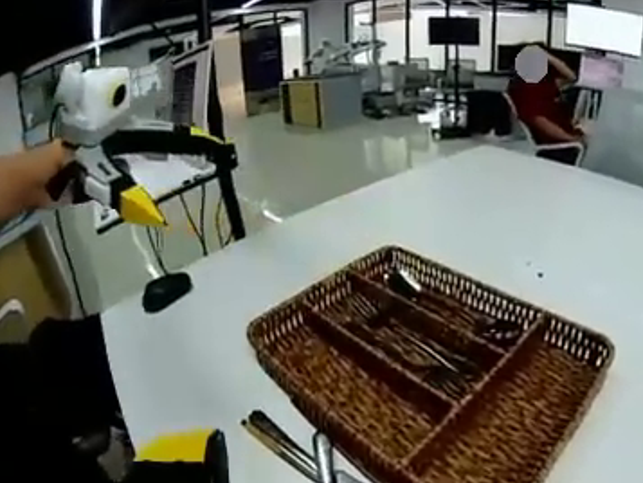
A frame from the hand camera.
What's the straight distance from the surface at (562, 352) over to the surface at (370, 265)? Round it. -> About 12 inches
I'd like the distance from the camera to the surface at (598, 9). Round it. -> About 77 inches
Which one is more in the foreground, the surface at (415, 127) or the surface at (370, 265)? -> The surface at (370, 265)
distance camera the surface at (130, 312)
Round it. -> About 25 inches
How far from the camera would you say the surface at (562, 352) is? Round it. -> About 14 inches
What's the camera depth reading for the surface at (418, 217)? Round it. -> About 30 inches
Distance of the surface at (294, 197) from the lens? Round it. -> About 133 inches
